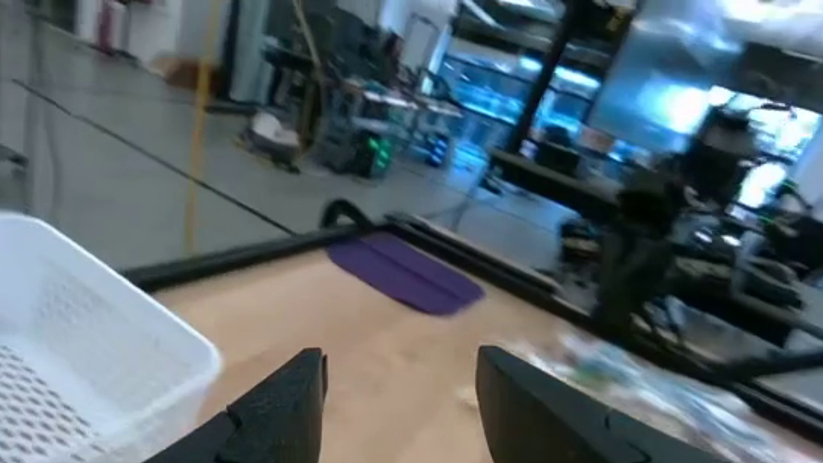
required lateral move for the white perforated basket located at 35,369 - left
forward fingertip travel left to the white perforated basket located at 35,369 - 172mm
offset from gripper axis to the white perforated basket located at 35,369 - 210mm to the left and 104mm down
